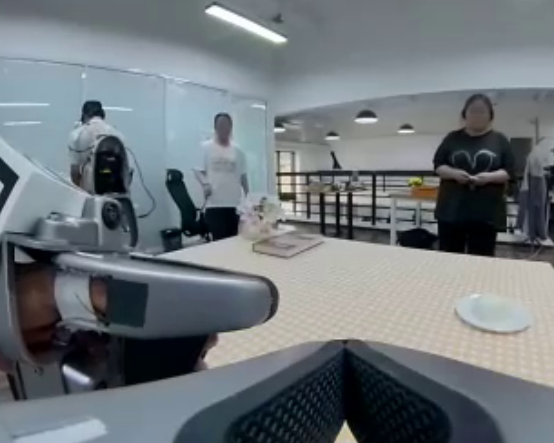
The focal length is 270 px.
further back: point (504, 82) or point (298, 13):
Point (298, 13).
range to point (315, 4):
3.42 meters.
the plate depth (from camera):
0.43 meters.
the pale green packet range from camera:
Not visible.
